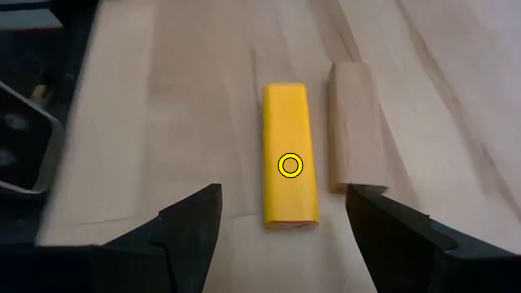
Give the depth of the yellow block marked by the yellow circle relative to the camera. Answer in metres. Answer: 0.124 m
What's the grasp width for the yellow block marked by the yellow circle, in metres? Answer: 0.024 m
